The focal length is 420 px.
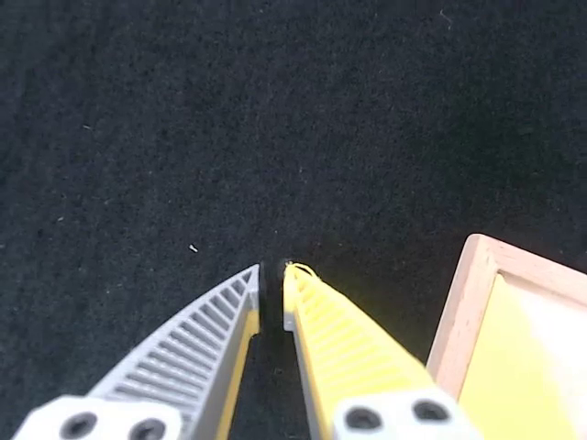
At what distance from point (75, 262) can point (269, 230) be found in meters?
0.065

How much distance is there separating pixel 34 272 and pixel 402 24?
0.514ft

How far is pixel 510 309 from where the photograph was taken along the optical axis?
0.143 metres

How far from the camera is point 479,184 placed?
0.154 meters

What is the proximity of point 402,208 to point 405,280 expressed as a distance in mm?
26

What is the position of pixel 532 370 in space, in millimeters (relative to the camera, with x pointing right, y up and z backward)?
(84, -53, -142)

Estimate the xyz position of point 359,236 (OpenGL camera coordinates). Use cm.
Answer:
(2.7, -0.8, -14.8)

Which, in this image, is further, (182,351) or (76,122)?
(76,122)

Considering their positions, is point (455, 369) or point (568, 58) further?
point (568, 58)

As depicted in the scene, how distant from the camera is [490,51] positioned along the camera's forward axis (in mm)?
159

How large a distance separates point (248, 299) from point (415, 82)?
10.1cm

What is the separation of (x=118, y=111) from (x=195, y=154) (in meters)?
0.030

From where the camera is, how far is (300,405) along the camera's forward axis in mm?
142

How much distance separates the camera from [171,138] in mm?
146

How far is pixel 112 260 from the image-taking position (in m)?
0.141

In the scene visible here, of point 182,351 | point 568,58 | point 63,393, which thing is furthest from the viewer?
point 568,58

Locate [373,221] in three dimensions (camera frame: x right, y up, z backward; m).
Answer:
(0.032, -0.002, -0.149)

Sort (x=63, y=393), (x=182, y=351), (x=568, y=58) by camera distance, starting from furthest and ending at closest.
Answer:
(x=568, y=58) → (x=63, y=393) → (x=182, y=351)

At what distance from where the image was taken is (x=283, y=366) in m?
0.142

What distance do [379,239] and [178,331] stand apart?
0.261ft

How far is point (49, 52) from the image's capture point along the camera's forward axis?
144 mm

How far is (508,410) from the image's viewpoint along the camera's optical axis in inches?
5.50

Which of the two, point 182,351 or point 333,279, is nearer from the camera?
point 182,351
